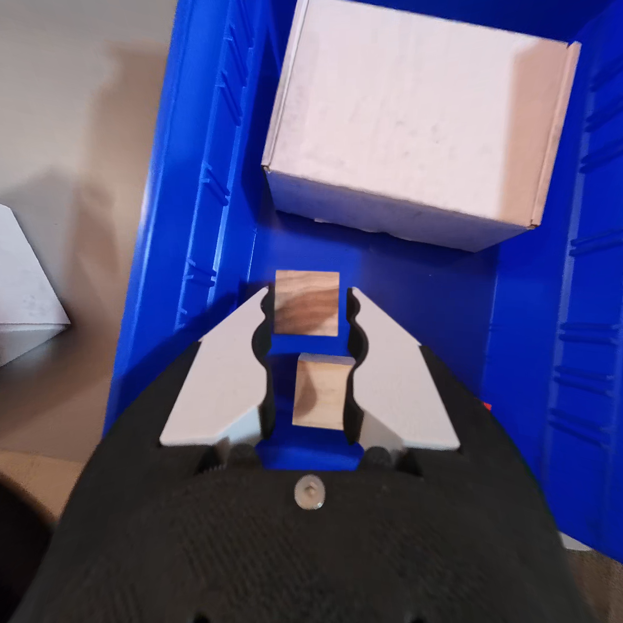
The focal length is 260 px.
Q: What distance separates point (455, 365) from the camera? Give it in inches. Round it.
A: about 8in
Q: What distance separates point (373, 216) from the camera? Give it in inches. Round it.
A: about 7in
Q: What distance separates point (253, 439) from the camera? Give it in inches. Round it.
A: about 3in
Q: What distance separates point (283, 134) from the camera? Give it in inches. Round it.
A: about 6in
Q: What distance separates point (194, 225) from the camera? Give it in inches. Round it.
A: about 5in
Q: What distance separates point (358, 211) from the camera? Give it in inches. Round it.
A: about 7in
